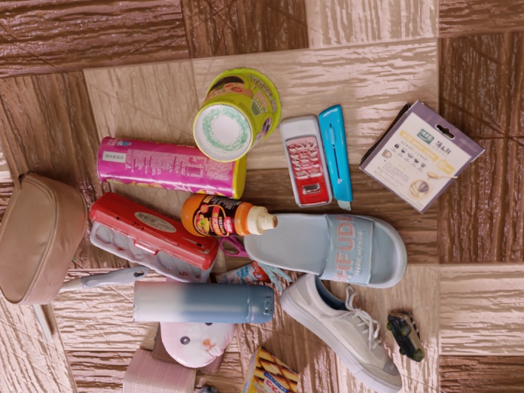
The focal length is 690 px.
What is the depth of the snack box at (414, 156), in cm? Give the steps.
Edges: (388, 127), (455, 179)
Physical size parallel to the image plane ≈ 11.6 cm
Size in the image = √((455 - 388)² + (179 - 127)²) = 85 px
Depth = focal length × physical size / size in the image = 690 × 11.6 / 85 = 94.2 cm
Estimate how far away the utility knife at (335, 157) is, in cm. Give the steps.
Edges: (329, 107), (342, 208)
Physical size parallel to the image plane ≈ 14.5 cm
Size in the image = √((342 - 329)² + (208 - 107)²) = 102 px
Depth = focal length × physical size / size in the image = 690 × 14.5 / 102 = 98.1 cm
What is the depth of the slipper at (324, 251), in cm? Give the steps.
Edges: (242, 237), (407, 263)
Physical size parallel to the image plane ≈ 24.3 cm
Size in the image = √((407 - 242)² + (263 - 237)²) = 167 px
Depth = focal length × physical size / size in the image = 690 × 24.3 / 167 = 100.4 cm
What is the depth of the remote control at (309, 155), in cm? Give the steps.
Edges: (296, 116), (315, 206)
Physical size parallel to the image plane ≈ 13.2 cm
Size in the image = √((315 - 296)² + (206 - 116)²) = 92 px
Depth = focal length × physical size / size in the image = 690 × 13.2 / 92 = 99.0 cm
